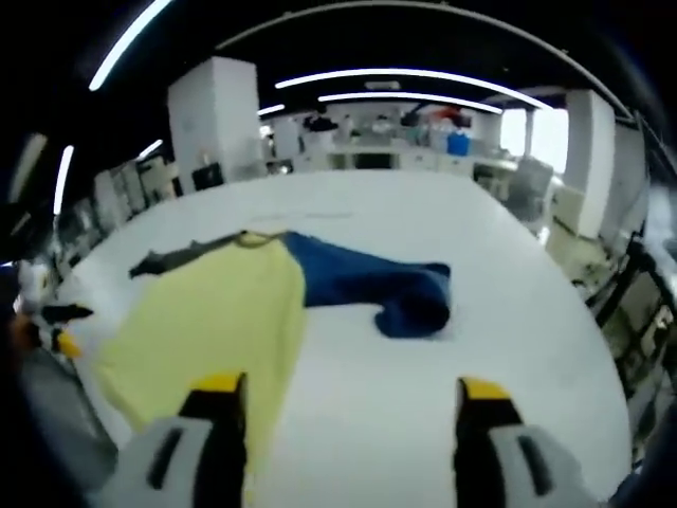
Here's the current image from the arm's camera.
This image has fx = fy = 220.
Depth estimate for pixel (271,155), please. (in millimeters) Answer in JSON. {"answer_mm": 2335}
What depth does the camera see pixel (241,198) at (millimeters)? Answer in JSON. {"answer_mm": 778}
Check which of pixel (259,428) and pixel (246,96) is farther from the camera. Answer in JSON. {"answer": "pixel (246,96)"}
So how far away from us is pixel (454,265) in this picture (millimeters)? Answer in JSON. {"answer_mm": 317}
If you stretched a string from pixel (271,155) straight to pixel (406,440), how long would it be (millimeters)? Answer in JSON. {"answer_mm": 2887}
Is pixel (224,169) farther from the camera than pixel (406,440)? Answer in JSON. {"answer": true}
What's the straight distance from pixel (454,265) over to pixel (224,169) (millimeters)? Answer in JSON. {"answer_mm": 2925}
